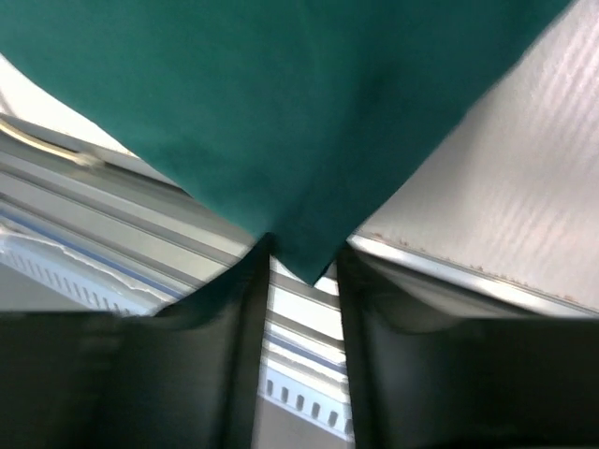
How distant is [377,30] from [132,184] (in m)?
0.18

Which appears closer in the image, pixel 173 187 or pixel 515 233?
pixel 515 233

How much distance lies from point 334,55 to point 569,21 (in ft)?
0.22

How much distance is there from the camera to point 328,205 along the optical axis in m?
0.15

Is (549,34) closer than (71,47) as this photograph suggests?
Yes

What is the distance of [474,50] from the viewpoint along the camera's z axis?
10.6 cm

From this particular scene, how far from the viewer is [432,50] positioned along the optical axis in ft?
0.36

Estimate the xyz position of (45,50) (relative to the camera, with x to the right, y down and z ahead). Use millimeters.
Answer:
(-126, -84, 179)

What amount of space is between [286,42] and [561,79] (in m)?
0.09

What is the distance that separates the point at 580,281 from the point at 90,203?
0.28m

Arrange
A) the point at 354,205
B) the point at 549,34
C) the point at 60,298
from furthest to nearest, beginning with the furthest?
the point at 60,298, the point at 354,205, the point at 549,34

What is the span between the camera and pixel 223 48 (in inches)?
5.38

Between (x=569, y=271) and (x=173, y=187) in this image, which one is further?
(x=173, y=187)

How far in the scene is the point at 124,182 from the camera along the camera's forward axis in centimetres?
23.0

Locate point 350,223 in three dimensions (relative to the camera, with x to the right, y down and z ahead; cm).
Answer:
(1.9, 0.0, 15.2)

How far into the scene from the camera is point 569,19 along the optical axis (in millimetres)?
106

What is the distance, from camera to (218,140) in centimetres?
16.1

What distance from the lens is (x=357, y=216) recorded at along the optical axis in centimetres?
15.0

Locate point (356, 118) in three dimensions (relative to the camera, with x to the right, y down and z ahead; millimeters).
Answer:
(18, -36, 129)

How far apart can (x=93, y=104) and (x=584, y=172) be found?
216 mm

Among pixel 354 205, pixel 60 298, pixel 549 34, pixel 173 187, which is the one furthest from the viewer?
pixel 60 298

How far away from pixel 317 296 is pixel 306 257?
4.5 cm

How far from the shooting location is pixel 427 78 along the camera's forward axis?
0.11 meters
